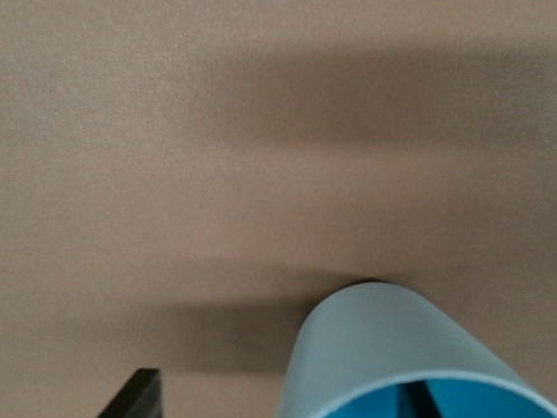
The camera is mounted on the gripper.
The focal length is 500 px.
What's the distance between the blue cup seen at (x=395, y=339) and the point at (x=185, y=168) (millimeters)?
94 millimeters.

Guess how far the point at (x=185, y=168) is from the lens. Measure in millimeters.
174 millimeters.

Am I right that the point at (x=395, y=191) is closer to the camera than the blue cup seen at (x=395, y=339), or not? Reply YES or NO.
NO.

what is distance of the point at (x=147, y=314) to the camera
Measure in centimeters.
19 centimeters.

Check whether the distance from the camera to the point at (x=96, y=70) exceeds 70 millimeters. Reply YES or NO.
YES.

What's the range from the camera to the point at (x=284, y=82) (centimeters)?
17 centimeters.

